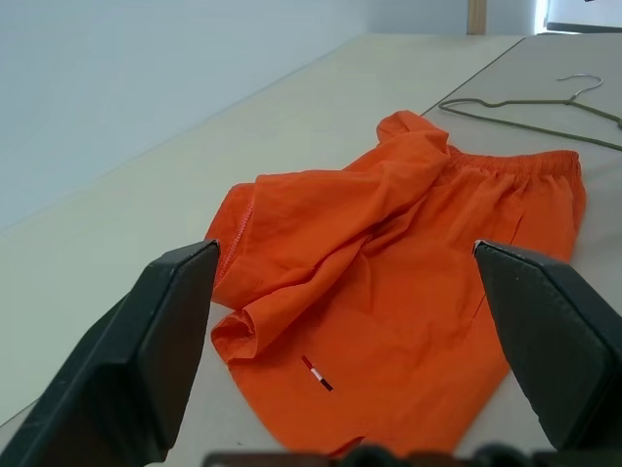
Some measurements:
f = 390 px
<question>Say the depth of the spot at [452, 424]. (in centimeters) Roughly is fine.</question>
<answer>Around 22 centimeters.</answer>
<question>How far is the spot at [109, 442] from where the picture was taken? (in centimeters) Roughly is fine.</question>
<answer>Somewhere near 6 centimeters.</answer>
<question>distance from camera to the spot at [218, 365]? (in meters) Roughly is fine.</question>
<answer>That's 0.30 meters.</answer>
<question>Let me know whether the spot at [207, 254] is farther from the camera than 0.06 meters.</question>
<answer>Yep</answer>
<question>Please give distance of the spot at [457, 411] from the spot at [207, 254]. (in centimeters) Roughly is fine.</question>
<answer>Approximately 19 centimeters.</answer>
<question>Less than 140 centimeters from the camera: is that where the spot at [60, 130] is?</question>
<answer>Yep</answer>
